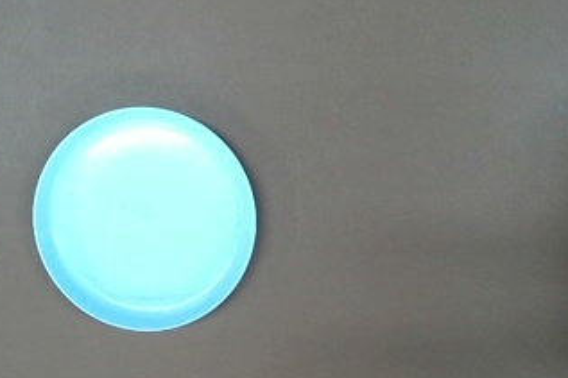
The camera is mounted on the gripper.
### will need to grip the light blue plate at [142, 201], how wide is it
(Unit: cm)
18.5 cm.

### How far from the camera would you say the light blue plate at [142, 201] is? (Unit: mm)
587 mm.

